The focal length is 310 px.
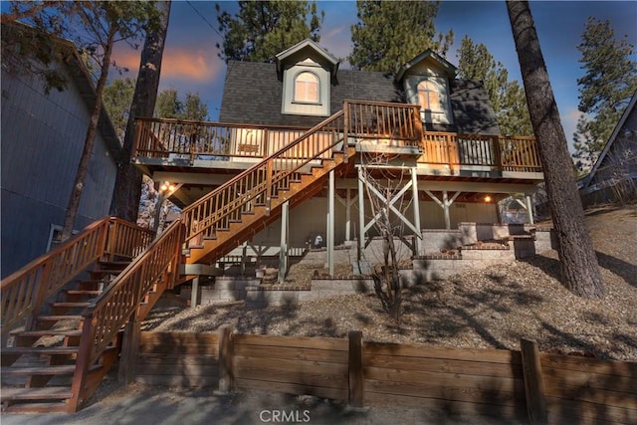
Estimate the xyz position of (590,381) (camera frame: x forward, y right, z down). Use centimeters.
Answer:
(300, 260, 162)

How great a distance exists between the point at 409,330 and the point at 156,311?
5.01 meters

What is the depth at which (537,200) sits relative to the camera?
22.1m

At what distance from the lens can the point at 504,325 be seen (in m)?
4.77

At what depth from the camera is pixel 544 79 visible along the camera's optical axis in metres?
6.55

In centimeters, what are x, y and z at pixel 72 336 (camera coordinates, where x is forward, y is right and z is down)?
(425, -333, 168)

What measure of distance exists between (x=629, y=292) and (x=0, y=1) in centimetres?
1192

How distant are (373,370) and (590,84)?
106ft

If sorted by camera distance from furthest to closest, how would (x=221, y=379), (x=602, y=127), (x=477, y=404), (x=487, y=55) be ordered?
(x=602, y=127)
(x=487, y=55)
(x=221, y=379)
(x=477, y=404)

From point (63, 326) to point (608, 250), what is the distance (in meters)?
11.0

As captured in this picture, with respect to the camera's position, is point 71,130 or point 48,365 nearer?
point 48,365

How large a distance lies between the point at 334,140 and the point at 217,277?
4.34m

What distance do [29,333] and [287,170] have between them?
512 centimetres

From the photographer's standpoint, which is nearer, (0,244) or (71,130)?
(0,244)

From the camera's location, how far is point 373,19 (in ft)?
55.9

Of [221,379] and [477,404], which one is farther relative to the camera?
[221,379]

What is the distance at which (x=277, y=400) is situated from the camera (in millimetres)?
3707

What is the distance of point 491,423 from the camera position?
125 inches

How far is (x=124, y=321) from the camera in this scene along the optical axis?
4.35 m

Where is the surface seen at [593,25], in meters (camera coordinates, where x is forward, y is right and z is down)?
(24.78, 21.74, -14.78)

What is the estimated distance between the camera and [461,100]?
483 inches

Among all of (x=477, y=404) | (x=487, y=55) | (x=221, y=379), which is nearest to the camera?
(x=477, y=404)

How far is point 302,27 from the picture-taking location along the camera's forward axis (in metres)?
16.2
